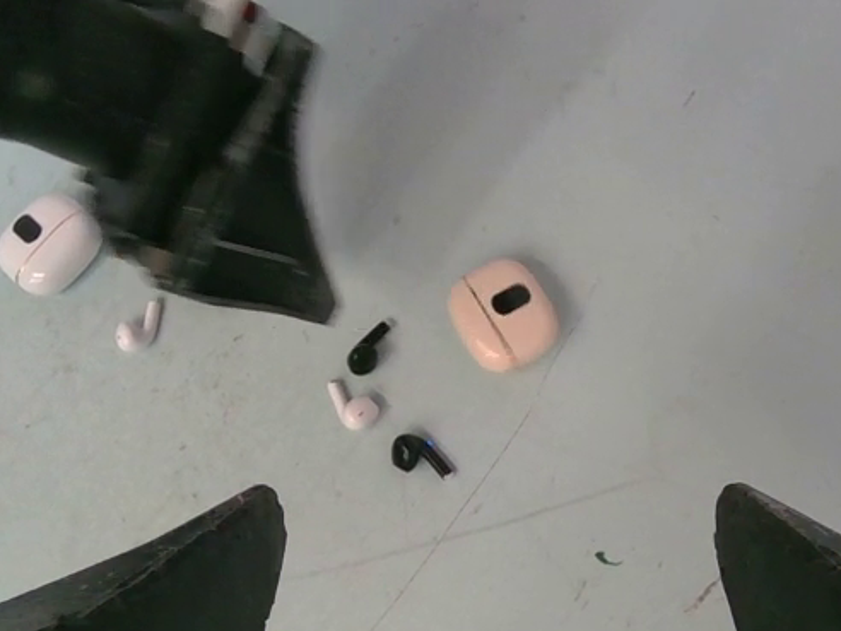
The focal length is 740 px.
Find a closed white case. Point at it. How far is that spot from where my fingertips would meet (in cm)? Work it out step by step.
Where the fingertips would meet: at (494, 500), depth ≈ 14.9 cm
Closed white case: at (48, 243), depth ≈ 38.3 cm
Ahead = object depth − fingertip depth = 38.3 − 14.9 = 23.4 cm
Right of the fingertips ≈ -23.6 cm
Down from the fingertips ≈ -10.6 cm
Distance = √(ahead² + right² + down²) = √(23.4² + (-23.6)² + (-10.6)²) = 34.9 cm
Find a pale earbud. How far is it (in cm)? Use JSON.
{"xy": [356, 406], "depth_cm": 35.8}
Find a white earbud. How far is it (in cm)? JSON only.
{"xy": [147, 332], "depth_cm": 38.7}
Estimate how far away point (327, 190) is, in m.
0.397
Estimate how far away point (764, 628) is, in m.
0.120
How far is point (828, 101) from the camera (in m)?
0.375
